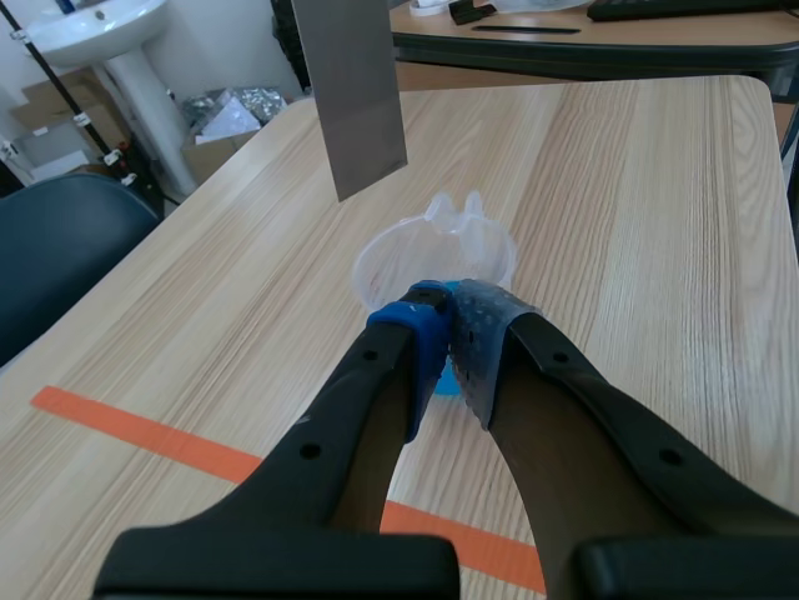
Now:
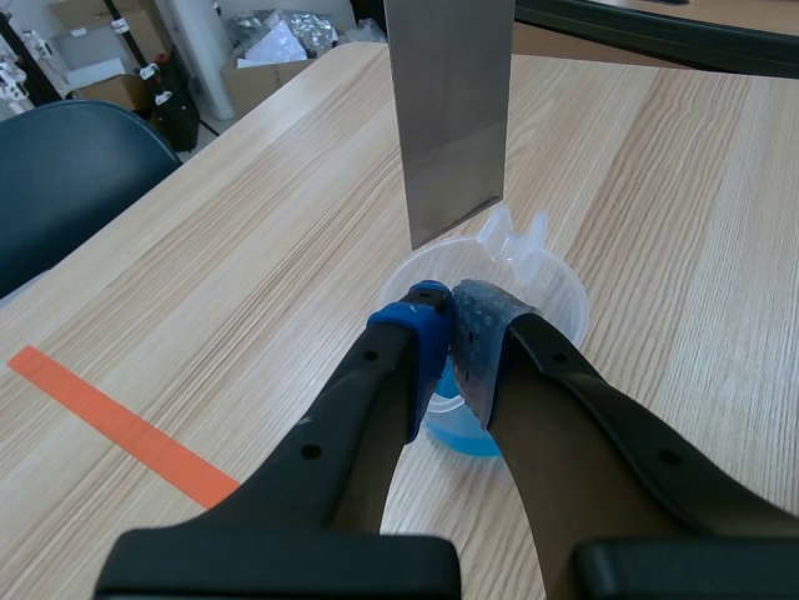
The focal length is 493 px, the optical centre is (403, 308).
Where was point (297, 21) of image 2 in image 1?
[248, 96]
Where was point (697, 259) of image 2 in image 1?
[612, 222]
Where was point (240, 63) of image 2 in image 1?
[198, 139]
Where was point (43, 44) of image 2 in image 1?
[8, 145]
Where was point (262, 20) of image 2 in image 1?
[215, 99]
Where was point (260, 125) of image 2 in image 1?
[230, 177]
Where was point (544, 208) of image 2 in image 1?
[484, 203]
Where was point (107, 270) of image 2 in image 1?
[110, 314]
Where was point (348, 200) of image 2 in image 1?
[317, 224]
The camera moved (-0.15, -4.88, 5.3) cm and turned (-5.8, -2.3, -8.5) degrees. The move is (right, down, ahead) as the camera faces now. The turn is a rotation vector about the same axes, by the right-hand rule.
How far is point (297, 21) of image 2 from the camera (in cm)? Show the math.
In image 1: (248, 96)
Lens distortion: small
Corrected for the turn = (248, 96) rotated by (5.8, 2.3, 8.5) degrees = (300, 16)
Shift in y = 16 - 21 = -5 px, too small to triangulate
Depth by eye ≈ 208.3 cm
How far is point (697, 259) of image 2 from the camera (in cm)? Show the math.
In image 1: (612, 222)
Lens distortion: small
Corrected for the turn = (612, 222) rotated by (5.8, 2.3, 8.5) degrees = (655, 202)
Shift in y = 202 - 259 = -57 px
Pixels from centre = 202 - 308 = -106 px
Depth = (focal length × move down - pixels from centre × move ahead) / shift = (493 × (-4.88) - (-106) × 5.3) / (-57) = (-2405.84 - (-561.8)) / (-57) = -1844.04 / (-57) = 32.4 cm
